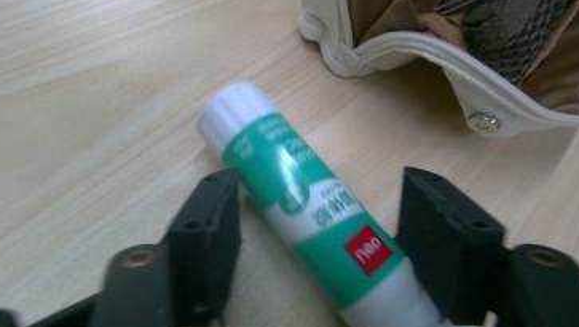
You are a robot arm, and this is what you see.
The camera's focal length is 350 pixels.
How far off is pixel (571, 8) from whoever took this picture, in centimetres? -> 18.0
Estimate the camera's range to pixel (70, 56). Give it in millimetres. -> 130
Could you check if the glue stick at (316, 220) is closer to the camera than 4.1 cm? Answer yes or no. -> no
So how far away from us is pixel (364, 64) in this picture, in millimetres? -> 138
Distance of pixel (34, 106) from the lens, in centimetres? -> 11.8
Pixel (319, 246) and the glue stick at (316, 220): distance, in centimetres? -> 0.7
